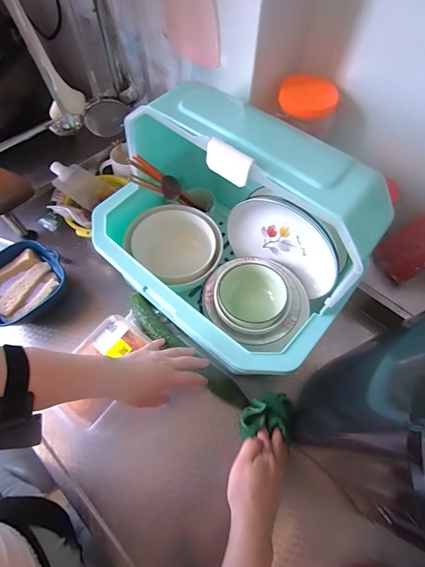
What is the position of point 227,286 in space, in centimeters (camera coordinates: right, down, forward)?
(2.4, 0.5, 47.3)

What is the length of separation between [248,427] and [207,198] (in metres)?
0.451

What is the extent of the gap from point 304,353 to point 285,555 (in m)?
0.382

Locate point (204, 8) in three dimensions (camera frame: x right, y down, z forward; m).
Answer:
(-0.012, -0.399, 0.423)

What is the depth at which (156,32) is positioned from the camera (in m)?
0.521

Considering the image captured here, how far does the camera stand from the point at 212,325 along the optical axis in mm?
404

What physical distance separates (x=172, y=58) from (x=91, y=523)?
78.9 centimetres

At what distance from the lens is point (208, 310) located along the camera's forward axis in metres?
0.457

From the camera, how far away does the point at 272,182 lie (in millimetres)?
329

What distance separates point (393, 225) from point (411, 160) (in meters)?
0.115

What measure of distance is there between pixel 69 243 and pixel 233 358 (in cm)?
48.3

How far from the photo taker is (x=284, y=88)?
479mm

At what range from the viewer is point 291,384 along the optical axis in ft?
1.722

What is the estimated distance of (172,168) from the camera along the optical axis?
596 millimetres

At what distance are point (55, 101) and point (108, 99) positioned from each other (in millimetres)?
114

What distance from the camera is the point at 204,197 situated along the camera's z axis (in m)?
0.633

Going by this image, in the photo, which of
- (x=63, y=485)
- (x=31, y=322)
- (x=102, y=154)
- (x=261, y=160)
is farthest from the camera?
(x=102, y=154)

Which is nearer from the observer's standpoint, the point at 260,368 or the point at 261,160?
the point at 261,160

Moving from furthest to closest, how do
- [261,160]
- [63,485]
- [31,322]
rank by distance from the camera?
1. [31,322]
2. [63,485]
3. [261,160]

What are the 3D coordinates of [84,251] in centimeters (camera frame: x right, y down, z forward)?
(-28.2, -7.1, 64.4)

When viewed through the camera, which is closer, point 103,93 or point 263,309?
point 263,309

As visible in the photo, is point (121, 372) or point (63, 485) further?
point (63, 485)

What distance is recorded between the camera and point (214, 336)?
1.317 ft
